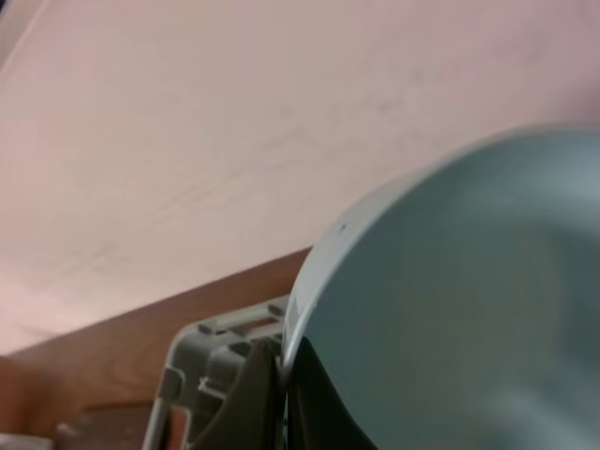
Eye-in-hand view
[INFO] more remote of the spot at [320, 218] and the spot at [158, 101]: The spot at [320, 218].
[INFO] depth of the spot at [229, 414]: 60 mm.
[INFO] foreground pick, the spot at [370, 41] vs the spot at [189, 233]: The spot at [370, 41].
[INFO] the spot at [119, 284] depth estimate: 652 mm.
